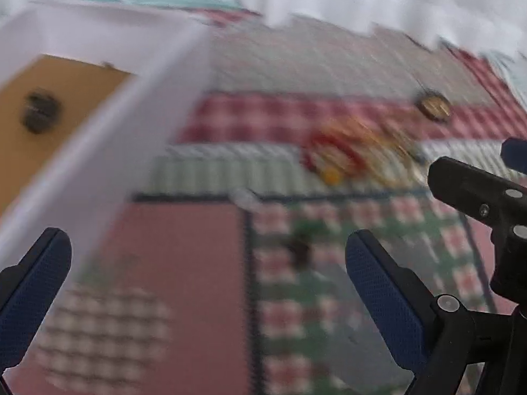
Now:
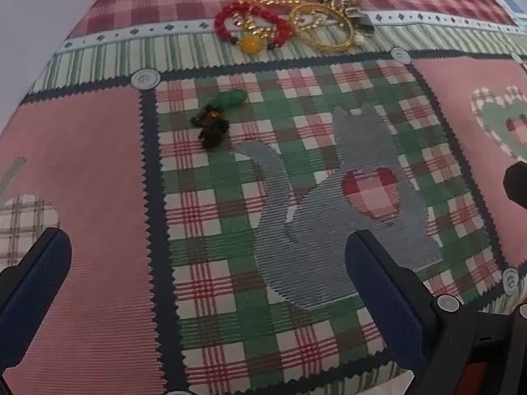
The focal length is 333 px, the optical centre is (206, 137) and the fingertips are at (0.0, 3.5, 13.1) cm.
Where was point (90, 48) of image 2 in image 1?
[194, 161]
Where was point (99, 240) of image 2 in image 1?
[203, 333]
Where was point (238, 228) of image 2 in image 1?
[314, 331]
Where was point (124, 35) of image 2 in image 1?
[223, 152]
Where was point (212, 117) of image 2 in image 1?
[298, 241]
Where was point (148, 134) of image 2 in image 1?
[245, 249]
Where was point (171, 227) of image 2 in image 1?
[262, 326]
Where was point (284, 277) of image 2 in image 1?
[346, 370]
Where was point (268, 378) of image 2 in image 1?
out of view
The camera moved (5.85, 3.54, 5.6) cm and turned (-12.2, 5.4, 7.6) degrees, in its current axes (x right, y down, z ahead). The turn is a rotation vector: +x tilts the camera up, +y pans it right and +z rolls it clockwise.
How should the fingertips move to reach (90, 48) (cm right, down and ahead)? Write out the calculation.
In image 1: (194, 161)
Lens distortion: too large to triangulate
Estimated depth ≈ 28.7 cm
Right of the camera ≈ -10.6 cm
Down from the camera ≈ -8.2 cm
From the fingertips = (right, down, depth) - fingertips = (-10.6, -8.2, 28.7) - (0.0, 3.5, 13.1) = (-10.6, -11.7, 15.6) cm
Between the fingers? no
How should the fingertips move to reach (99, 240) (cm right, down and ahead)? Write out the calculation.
In image 1: (203, 333)
Lens distortion: too large to triangulate
Estimated depth ≈ 18.8 cm
Right of the camera ≈ -6.5 cm
Down from the camera ≈ 6.2 cm
From the fingertips = (right, down, depth) - fingertips = (-6.5, 6.2, 18.8) - (0.0, 3.5, 13.1) = (-6.5, 2.7, 5.7) cm
Between the fingers? no
